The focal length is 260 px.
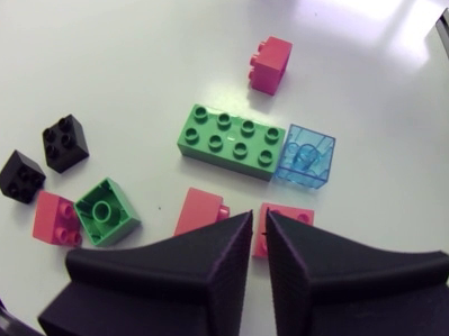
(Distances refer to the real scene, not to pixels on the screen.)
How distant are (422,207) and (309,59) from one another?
0.161 m

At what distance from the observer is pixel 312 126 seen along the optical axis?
0.595 ft

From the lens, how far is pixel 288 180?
0.160 meters

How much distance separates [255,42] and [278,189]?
0.135m

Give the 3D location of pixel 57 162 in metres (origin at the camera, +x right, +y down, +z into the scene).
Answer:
(-0.124, -0.002, 0.160)

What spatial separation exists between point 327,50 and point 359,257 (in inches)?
8.15

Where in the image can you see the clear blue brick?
(309, 157)

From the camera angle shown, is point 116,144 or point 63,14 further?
point 63,14

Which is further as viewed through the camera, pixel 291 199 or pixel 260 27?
pixel 260 27

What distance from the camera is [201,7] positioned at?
22.9 cm

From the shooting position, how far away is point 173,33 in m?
0.216

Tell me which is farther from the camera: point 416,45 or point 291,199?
point 416,45

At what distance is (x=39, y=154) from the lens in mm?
179

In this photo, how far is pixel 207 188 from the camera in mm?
168

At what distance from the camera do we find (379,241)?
5.96 inches

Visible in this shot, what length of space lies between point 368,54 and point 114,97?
0.793 ft

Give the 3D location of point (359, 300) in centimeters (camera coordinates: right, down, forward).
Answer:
(3.3, 3.5, 5.2)

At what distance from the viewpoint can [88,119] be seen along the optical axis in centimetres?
18.8
